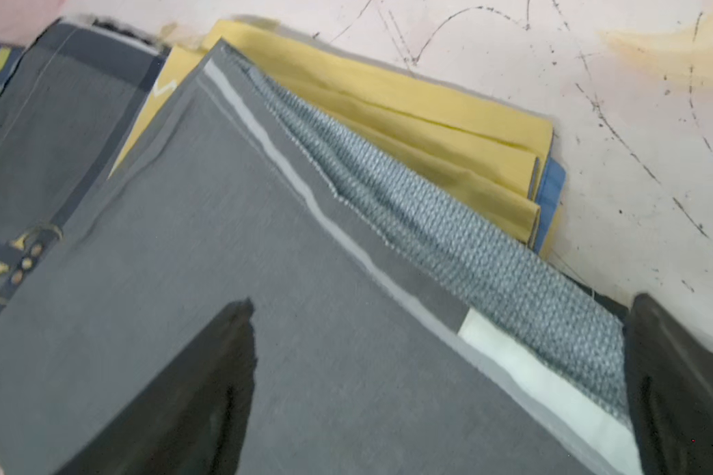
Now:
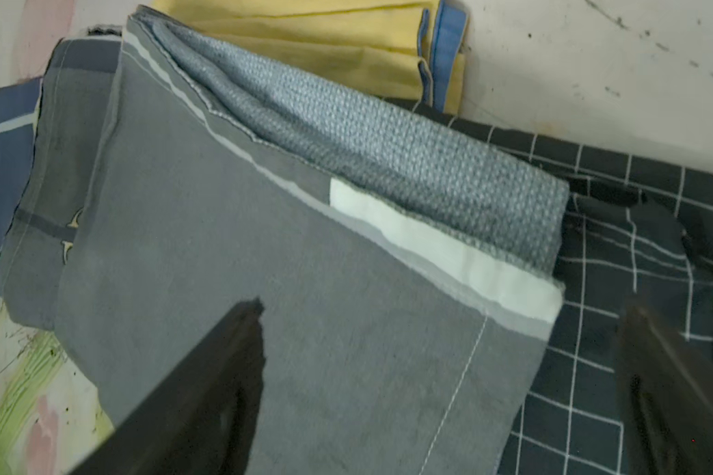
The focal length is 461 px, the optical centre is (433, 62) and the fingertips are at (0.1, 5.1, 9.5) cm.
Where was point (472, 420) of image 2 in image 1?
out of view
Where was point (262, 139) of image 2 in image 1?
[393, 244]
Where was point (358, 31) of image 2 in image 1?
[462, 151]
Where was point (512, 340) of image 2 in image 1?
out of view
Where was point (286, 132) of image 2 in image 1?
[412, 242]
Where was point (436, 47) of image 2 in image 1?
[540, 195]
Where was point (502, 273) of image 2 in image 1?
[631, 445]
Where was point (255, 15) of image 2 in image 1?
[344, 92]
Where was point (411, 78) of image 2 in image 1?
[521, 219]
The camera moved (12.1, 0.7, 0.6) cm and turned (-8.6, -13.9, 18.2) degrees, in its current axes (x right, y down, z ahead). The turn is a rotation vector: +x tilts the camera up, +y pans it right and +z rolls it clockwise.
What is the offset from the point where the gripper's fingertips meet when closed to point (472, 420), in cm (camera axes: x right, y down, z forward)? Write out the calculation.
Same point in image 1: out of view, so can't triangulate
Depth ≈ 17.3 cm
Right of the camera ≈ 1.5 cm
Down from the camera ≈ 12.6 cm
From the fingertips = (right, down, depth) - fingertips = (1.5, 12.6, 17.3) - (0.1, 5.1, 9.5) = (1.4, 7.5, 7.8) cm
Would closing now pinch that exact spot? no
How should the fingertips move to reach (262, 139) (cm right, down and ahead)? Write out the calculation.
Same point in image 1: (393, 244)
Lens distortion: small
Without the rotation = (393, 244) rotated by (8.6, 13.9, -18.2) degrees = (550, 158)
Parallax in x = 550 - 262 = 288 px
Pixels from centre = 550 - 433 = 117 px
Depth = (focal length × move right - pixels from centre × move ahead) / parallax = (461 × 12.1 - 117 × 0.6) / 288 = (5578.1 - 70.2) / 288 = 5507.9 / 288 = 19.1 cm
Right of the camera ≈ -7.1 cm
Down from the camera ≈ 3.0 cm
From the fingertips = (right, down, depth) - fingertips = (-7.1, 3.0, 19.1) - (0.1, 5.1, 9.5) = (-7.2, -2.1, 9.6) cm
Would closing now pinch that exact spot? no
